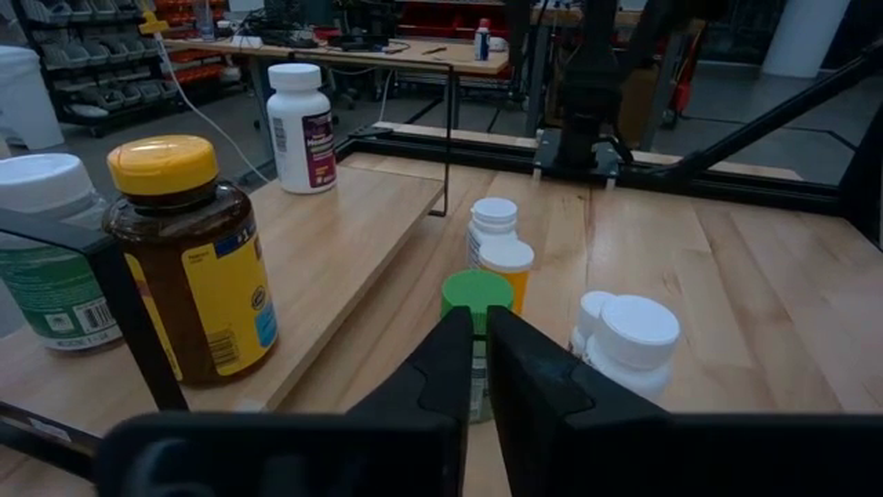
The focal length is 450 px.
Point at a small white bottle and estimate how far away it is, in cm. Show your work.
Pixel: (298, 105)
Endpoints: (294, 64), (308, 193)
Size in pixels = √((308 - 294)² + (193 - 64)²) = 130 px
Actual size ≈ 13.2 cm
Depth = focal length × actual size / size in pixels = 450 × 13.2 / 130 = 45.7 cm
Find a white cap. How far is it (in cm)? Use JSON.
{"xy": [44, 178], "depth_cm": 23.9}
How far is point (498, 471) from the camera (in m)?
0.276
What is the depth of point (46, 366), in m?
0.276
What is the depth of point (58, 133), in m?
3.067
